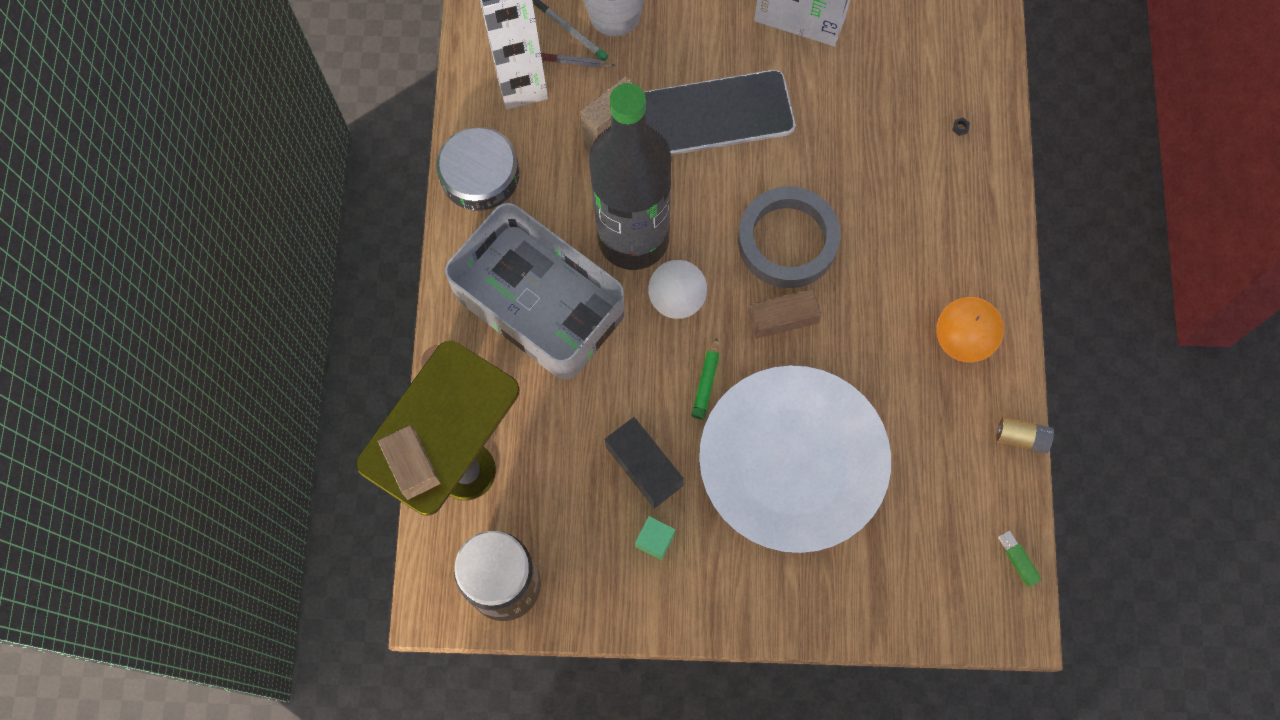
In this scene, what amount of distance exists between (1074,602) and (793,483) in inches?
42.54

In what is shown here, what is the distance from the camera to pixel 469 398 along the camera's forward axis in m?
1.184

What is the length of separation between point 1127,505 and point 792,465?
114.6 cm

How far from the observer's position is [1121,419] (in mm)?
2314

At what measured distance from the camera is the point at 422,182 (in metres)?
2.462

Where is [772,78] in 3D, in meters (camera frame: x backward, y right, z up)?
(-1.471, 0.144, 0.305)

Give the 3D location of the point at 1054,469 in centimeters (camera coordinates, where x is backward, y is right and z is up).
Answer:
(-229.0, 70.0, -18.5)

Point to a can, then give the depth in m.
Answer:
[478, 168], 1.414 m

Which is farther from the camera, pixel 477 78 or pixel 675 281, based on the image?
pixel 477 78

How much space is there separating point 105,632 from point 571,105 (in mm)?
759

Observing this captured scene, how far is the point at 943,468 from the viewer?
1349 millimetres

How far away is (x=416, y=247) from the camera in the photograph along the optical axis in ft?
7.954

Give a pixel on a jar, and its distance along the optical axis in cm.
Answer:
(497, 575), 120.5 cm

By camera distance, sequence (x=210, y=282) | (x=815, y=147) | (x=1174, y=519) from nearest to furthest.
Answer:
(x=815, y=147) → (x=210, y=282) → (x=1174, y=519)

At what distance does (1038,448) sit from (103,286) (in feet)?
3.205

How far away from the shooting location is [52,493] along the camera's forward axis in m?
1.324

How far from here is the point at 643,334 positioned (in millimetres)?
1394

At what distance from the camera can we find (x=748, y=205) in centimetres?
141.0

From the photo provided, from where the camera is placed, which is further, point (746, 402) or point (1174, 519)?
point (1174, 519)
